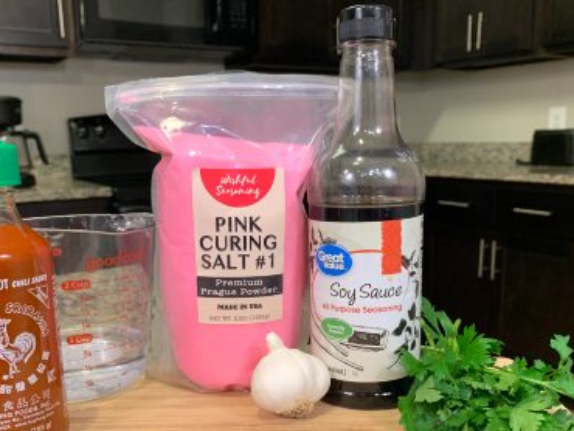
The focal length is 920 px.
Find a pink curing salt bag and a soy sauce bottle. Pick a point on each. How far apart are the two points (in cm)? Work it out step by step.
Pink curing salt bag: pixel (227, 213), depth ≈ 51.3 cm
Soy sauce bottle: pixel (366, 228), depth ≈ 49.0 cm
Difference in the image plane ≈ 7.6 cm
Depth difference = 51.3 − 49.0 = 2.3 cm
Straight-line distance = √(difference in the image plane² + depth difference²) = √(7.6² + 2.3²) = 7.9 cm
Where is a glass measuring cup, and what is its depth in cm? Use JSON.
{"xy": [101, 298], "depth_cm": 55.2}
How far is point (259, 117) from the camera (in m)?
0.521
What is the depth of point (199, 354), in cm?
53.4
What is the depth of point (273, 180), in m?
0.514
